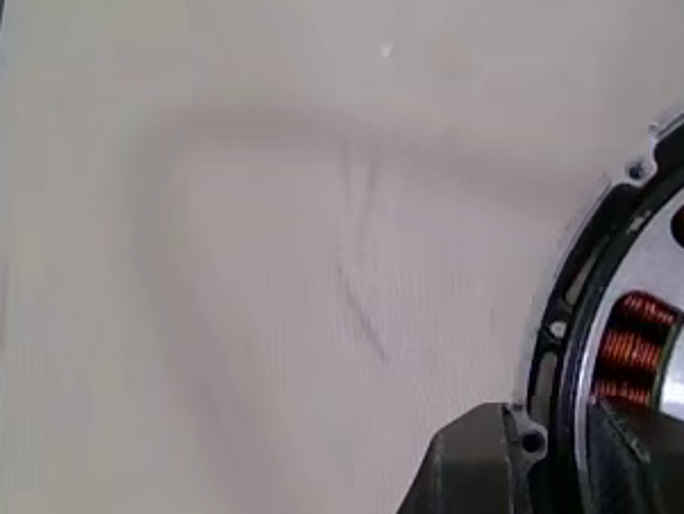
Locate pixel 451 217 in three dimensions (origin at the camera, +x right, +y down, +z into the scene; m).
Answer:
(0.017, -0.006, 0.136)

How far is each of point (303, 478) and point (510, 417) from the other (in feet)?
0.161

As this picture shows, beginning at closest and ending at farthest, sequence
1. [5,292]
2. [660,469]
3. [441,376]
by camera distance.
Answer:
1. [660,469]
2. [441,376]
3. [5,292]

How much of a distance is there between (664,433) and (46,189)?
11.0cm

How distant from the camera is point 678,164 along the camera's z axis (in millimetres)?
101

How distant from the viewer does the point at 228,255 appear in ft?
0.471

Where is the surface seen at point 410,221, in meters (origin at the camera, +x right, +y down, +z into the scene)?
(0.011, -0.005, 0.138)

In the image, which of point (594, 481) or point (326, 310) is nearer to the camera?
point (594, 481)

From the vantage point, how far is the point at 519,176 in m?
0.135

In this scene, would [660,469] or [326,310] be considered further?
[326,310]

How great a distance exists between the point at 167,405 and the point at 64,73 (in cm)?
5.8

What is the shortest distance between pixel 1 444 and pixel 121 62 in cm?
6.4

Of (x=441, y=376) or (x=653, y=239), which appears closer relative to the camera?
(x=653, y=239)

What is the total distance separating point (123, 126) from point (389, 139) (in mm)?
44

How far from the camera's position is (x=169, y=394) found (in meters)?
0.140

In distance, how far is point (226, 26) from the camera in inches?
6.05

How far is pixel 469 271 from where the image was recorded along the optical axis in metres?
0.132

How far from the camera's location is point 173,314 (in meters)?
0.143

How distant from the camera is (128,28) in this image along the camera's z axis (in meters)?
0.157

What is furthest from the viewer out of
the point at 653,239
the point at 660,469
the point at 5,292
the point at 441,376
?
the point at 5,292

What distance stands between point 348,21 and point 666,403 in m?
0.084

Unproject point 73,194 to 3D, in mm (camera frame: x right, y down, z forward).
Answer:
(-42, -9, 152)

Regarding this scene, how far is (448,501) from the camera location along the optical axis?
72 mm
